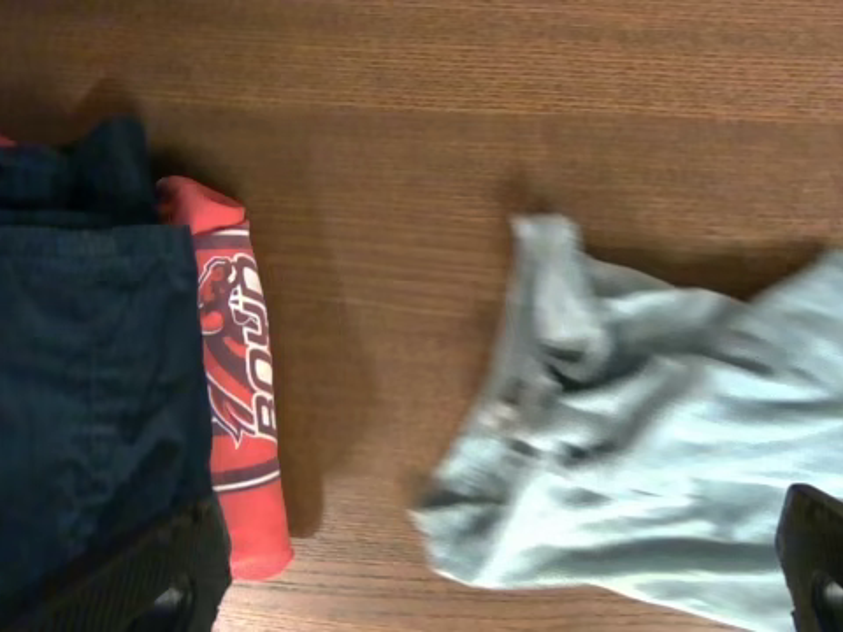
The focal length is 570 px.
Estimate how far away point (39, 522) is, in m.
0.241
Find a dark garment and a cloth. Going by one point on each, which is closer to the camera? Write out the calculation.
Dark garment: pixel (74, 369), depth ≈ 24.3 cm
Cloth: pixel (199, 209), depth ≈ 26.9 cm
Depths: 24.3 < 26.9
Closer to the camera: dark garment
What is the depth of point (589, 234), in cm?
28.8
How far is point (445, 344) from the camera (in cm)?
30.0
